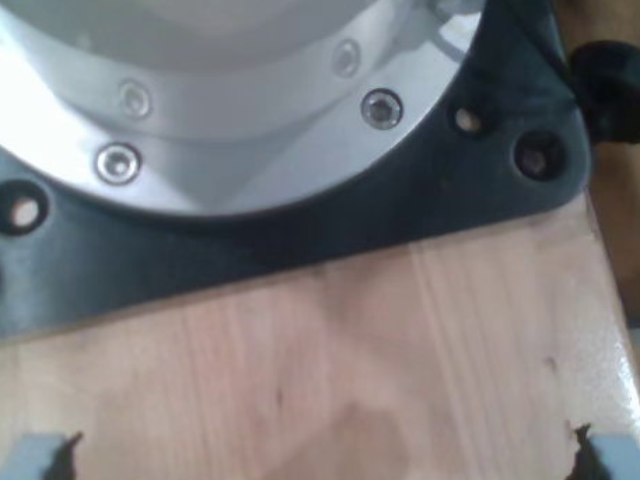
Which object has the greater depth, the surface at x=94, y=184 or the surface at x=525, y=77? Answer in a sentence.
Comparing the surface at x=525, y=77 and the surface at x=94, y=184, the more distant object is the surface at x=525, y=77.
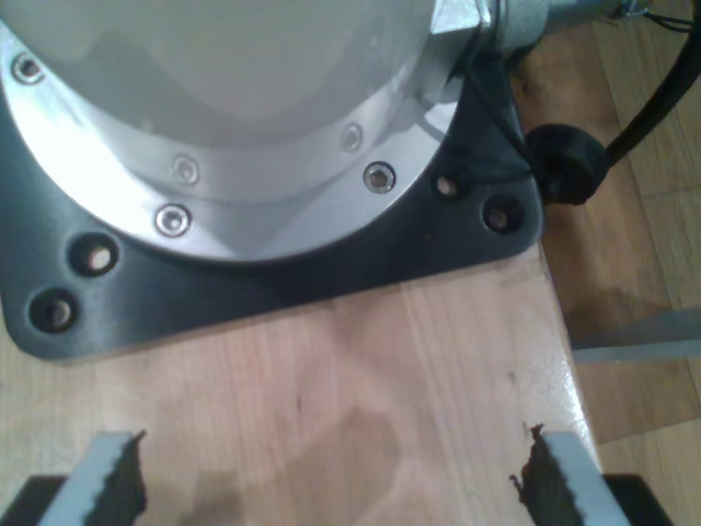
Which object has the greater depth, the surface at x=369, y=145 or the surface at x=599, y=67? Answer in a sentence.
Comparing the surface at x=599, y=67 and the surface at x=369, y=145, the more distant object is the surface at x=599, y=67.
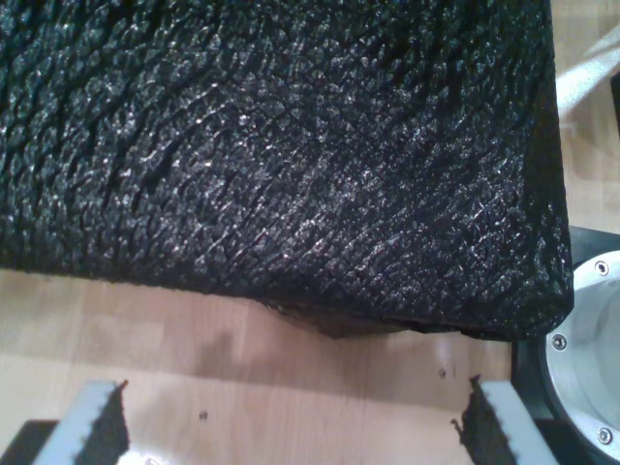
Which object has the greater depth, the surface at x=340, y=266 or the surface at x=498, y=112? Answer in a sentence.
Comparing the surface at x=498, y=112 and the surface at x=340, y=266, the more distant object is the surface at x=498, y=112.
